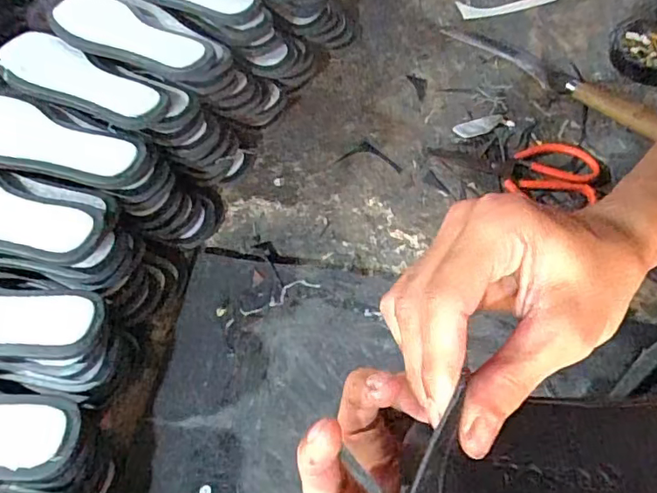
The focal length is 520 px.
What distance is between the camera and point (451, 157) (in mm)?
657

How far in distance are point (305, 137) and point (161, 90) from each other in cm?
20.6

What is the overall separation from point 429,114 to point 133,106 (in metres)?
0.378

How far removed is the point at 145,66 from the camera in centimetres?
57.9

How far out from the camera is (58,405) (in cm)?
47.2

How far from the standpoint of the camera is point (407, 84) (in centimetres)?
72.8

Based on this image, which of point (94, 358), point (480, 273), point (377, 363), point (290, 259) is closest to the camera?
point (480, 273)

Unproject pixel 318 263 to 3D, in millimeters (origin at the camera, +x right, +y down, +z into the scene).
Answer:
(-11, 19, 627)

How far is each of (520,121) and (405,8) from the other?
29.0cm

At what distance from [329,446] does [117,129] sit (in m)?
0.477

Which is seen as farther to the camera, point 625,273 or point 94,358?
point 94,358

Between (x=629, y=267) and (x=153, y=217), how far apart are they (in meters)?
0.491

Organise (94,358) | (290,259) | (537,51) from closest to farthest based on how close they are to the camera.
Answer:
(94,358)
(290,259)
(537,51)

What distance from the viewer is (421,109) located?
70.2 centimetres

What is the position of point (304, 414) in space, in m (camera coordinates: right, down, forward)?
(-0.023, 0.169, 0.549)

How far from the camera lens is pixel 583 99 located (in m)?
0.664

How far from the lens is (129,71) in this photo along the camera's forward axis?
61.6 centimetres

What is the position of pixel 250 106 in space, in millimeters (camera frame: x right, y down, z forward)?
(-99, -180, 652)

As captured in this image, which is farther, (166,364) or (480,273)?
(166,364)

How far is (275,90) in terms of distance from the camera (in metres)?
0.692

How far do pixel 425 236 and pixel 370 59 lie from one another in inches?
12.36

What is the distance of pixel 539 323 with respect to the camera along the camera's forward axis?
0.693ft

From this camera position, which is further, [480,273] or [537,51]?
[537,51]
